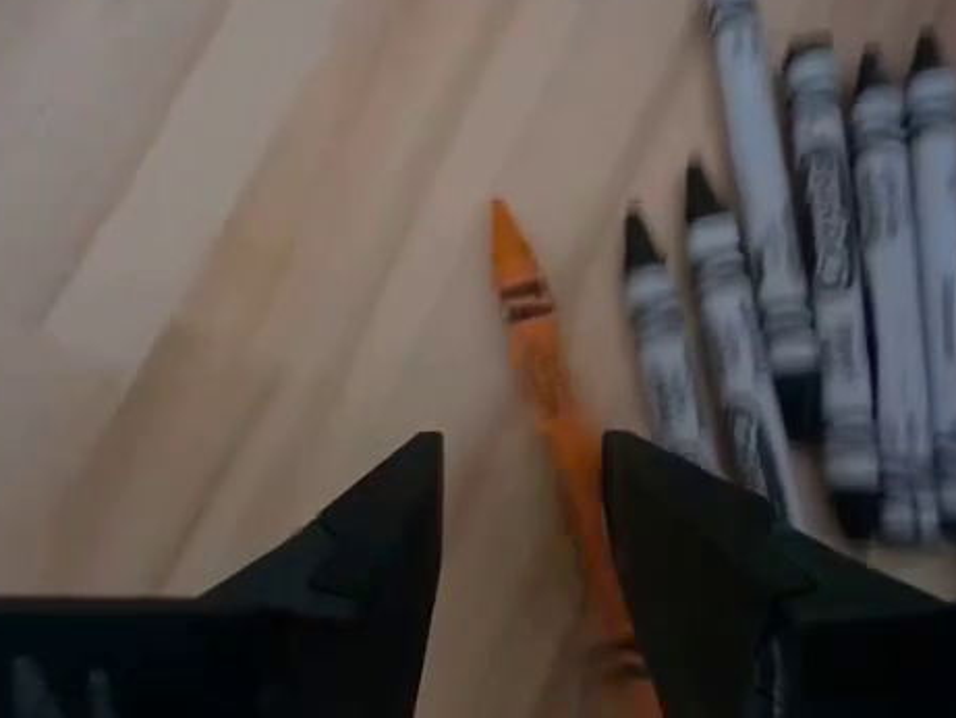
Q1. Suppose the robot is aiming for the orange crayon at pixel (x=573, y=438) but is positioned above the grey crayon at pixel (x=909, y=517) by mistake. To fix this, should it move left or right?
A1. left

Q2. Which way could the orange crayon at pixel (x=573, y=438) slide in the image and risk hitting the grey crayon at pixel (x=909, y=517), right or left?
A2. right

